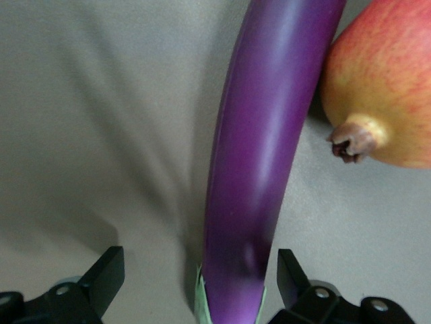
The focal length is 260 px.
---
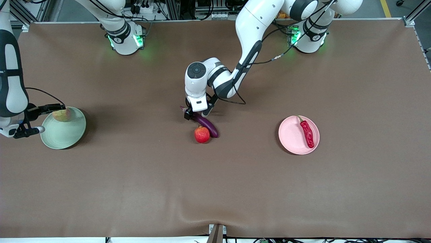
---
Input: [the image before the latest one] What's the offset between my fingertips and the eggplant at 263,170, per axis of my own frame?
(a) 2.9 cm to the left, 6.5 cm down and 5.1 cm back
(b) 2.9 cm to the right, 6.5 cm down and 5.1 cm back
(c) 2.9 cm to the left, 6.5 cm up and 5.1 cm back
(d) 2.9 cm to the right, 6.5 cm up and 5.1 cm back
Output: d
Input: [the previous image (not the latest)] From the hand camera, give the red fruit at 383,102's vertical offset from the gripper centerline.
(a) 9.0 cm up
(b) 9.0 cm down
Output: a
